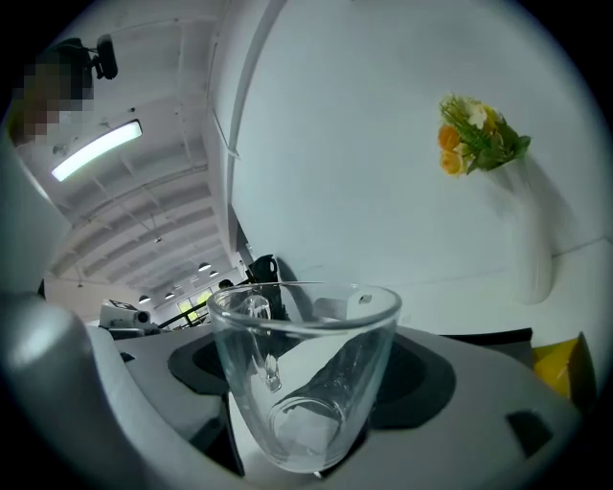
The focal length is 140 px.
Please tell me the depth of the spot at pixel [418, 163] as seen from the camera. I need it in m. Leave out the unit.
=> 0.261
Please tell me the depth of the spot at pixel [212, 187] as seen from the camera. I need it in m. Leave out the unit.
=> 2.542
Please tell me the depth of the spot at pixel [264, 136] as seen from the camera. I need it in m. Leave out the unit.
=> 0.661
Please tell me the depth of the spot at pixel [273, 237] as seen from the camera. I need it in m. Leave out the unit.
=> 1.134
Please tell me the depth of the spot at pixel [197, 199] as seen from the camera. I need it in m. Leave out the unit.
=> 2.903
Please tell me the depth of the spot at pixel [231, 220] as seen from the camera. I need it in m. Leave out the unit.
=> 2.385
